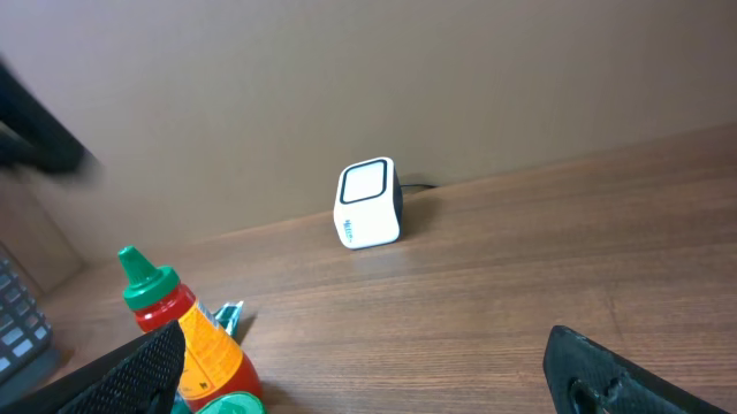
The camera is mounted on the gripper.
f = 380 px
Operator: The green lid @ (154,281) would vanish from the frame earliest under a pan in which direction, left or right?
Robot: right
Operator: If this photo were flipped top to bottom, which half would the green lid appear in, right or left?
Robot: left
